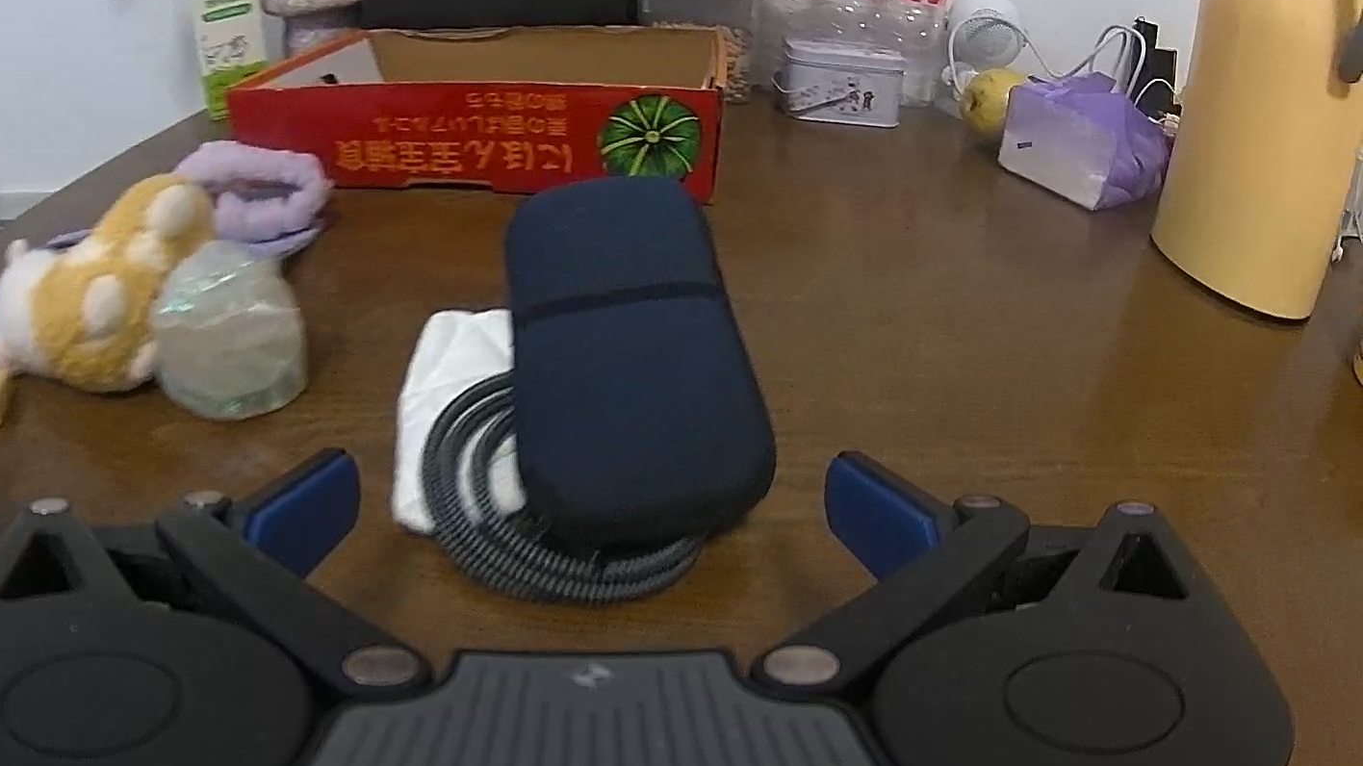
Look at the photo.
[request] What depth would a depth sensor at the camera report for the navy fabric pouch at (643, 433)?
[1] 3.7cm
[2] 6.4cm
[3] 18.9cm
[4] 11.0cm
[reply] 3
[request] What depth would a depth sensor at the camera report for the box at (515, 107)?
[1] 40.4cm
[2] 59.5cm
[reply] 1
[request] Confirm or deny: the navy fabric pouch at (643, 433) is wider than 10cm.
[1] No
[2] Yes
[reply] 1
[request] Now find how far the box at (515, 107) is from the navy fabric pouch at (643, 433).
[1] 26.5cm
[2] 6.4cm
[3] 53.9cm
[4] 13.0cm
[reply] 1
